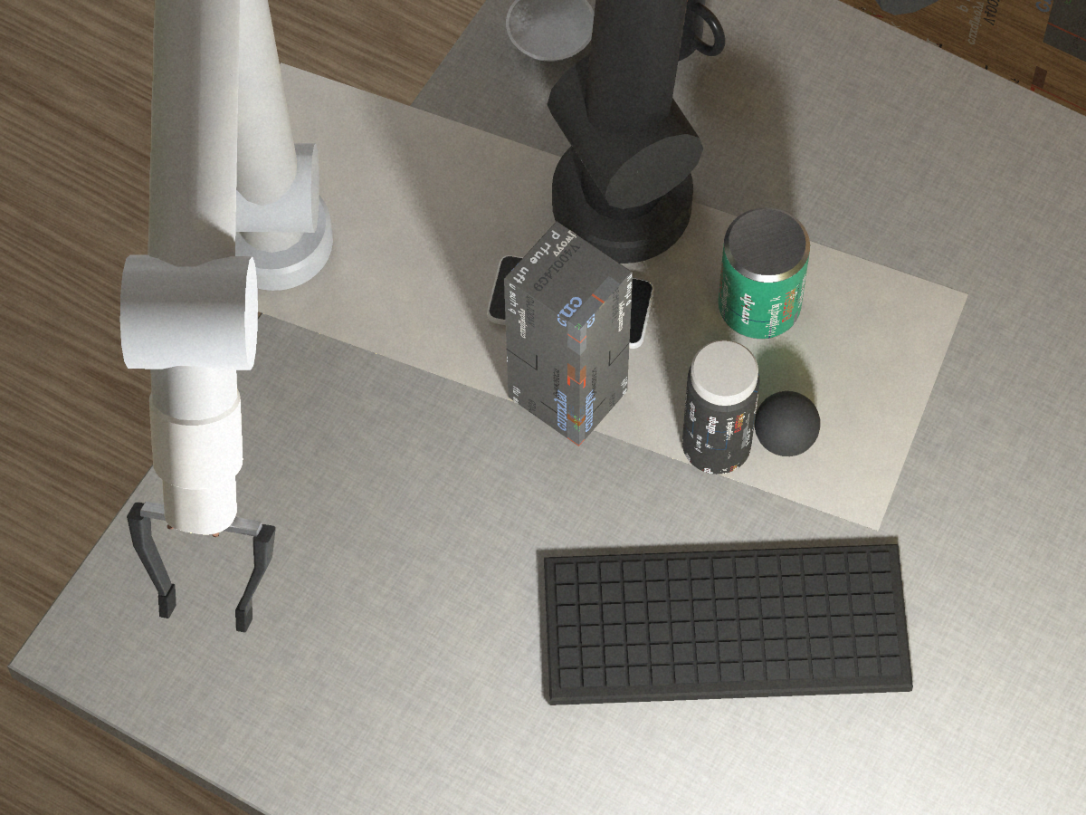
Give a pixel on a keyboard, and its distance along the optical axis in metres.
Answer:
[726, 625], 2.414 metres

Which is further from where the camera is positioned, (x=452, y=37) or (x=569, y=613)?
(x=452, y=37)

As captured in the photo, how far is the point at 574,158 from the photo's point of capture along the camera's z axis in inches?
102.41

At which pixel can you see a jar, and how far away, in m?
(720,407), 2.383 m

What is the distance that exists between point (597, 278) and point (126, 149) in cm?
153.2

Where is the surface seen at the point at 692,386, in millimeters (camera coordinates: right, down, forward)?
(124, -18, 2392)

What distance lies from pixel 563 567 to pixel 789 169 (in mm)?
453

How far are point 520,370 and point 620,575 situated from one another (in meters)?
0.194

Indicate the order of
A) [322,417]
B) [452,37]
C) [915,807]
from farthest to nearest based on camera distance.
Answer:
[452,37] > [322,417] > [915,807]

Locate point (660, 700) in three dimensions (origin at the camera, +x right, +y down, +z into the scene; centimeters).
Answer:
(9.7, 24.3, 239.8)

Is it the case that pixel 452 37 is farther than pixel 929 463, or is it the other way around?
pixel 452 37

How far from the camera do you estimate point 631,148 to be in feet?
8.011

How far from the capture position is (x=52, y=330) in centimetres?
362.0

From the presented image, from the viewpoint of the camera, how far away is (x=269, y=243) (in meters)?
2.544

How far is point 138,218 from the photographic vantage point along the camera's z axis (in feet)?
12.117

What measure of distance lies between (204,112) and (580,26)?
30.62 inches

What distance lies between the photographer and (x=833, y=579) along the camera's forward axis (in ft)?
7.980

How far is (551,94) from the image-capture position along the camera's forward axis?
98.40 inches

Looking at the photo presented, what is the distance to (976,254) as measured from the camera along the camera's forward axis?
8.511 feet
